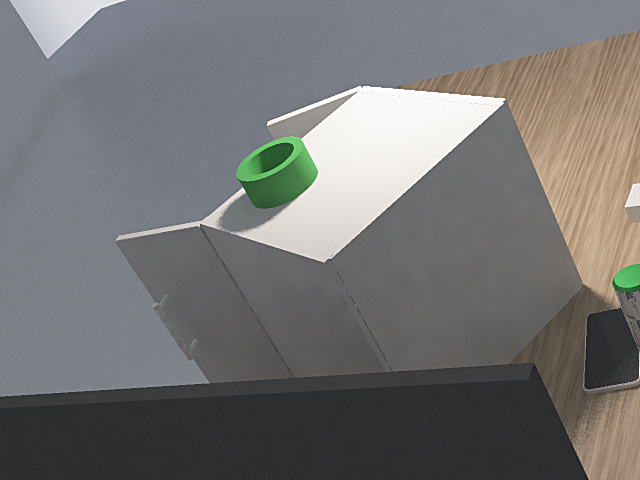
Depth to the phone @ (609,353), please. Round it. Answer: 1.5 m
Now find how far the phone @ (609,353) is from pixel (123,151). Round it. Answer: 3.9 m
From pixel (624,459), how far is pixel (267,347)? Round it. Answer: 0.6 m
